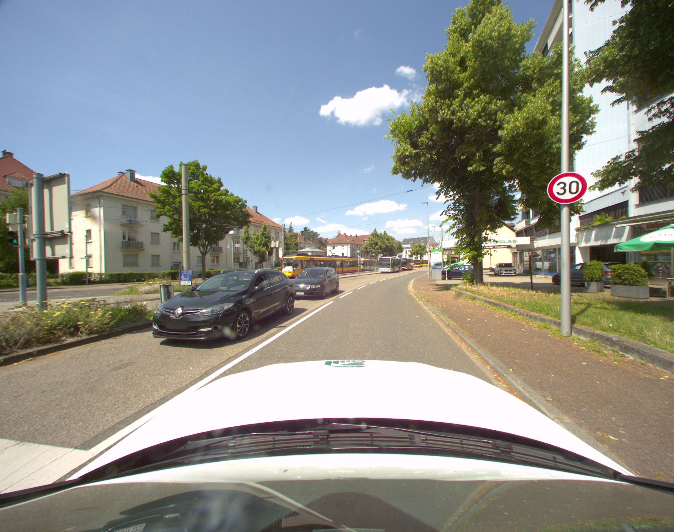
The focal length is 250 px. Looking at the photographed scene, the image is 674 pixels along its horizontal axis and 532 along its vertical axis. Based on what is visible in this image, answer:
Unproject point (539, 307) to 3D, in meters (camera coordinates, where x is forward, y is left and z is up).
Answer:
(6.67, -5.24, -1.12)

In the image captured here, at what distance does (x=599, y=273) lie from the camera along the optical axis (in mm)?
11653

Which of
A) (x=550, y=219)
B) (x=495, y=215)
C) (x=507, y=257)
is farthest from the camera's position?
(x=507, y=257)

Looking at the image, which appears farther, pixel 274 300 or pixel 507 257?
pixel 507 257

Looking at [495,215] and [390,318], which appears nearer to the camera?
[390,318]

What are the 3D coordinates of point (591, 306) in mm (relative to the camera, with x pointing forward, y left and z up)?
(7070, -7013, -1164)

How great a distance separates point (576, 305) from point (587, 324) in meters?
2.90

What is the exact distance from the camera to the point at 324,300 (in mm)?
11256

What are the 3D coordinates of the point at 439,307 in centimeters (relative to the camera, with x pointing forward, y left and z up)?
(862, -333, -145)

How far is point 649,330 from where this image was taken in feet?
13.4

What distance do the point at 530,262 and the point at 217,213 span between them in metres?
36.9

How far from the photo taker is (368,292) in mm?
14451

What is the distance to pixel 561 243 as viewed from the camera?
2237 cm

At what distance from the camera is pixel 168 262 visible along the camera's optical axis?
34.4 metres

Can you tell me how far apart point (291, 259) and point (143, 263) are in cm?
1828

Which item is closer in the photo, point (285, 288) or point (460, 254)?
point (285, 288)

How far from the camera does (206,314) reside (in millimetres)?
4919

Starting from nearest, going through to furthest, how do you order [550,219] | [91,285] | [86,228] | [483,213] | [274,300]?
[274,300]
[550,219]
[483,213]
[91,285]
[86,228]

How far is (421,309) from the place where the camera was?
8.73 metres

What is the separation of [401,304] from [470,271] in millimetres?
6052

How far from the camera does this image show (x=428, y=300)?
10.1m

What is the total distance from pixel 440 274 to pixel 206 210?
23371mm

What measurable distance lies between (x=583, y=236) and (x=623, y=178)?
18.1 meters
